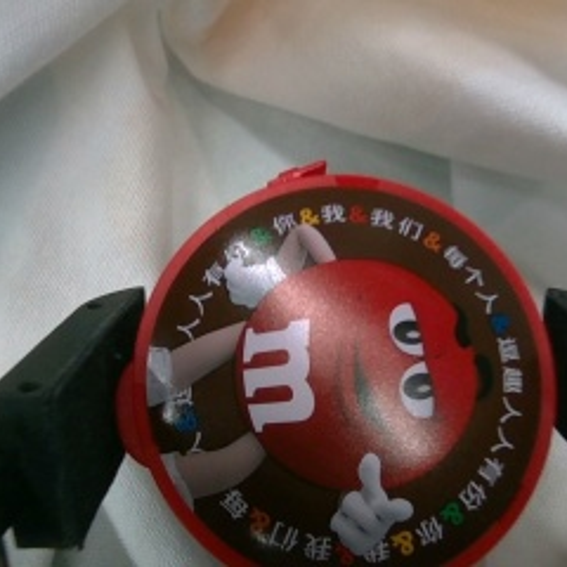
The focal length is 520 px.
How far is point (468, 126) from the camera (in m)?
0.11
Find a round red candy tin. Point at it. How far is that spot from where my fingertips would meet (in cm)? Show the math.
Where the fingertips would meet: at (337, 312), depth ≈ 11.2 cm
Round red candy tin: at (336, 393), depth ≈ 7.3 cm
Forward = object depth - fingertip depth = 7.3 - 11.2 = -3.9 cm
Right of the fingertips ≈ -0.3 cm
Down from the fingertips ≈ 0.9 cm
Straight-line distance = √(forward² + right² + down²) = √((-3.9)² + (-0.3)² + 0.9²) = 4.0 cm
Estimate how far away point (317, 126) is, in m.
0.16
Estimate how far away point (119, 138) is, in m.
0.13
